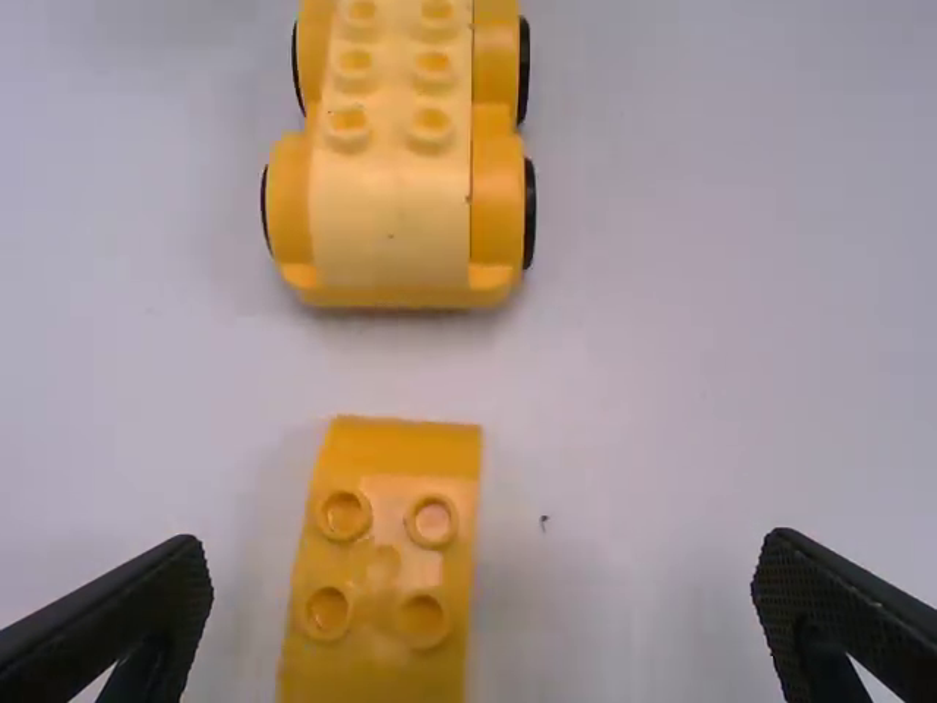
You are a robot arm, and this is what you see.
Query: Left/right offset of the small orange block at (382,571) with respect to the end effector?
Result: Left: 0.017 meters.
